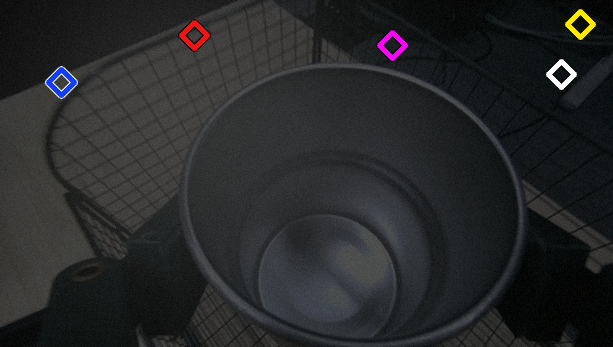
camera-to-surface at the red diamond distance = 42.0 centimeters
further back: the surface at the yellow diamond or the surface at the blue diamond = the surface at the yellow diamond
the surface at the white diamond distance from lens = 139.7 centimeters
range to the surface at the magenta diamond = 128.3 centimeters
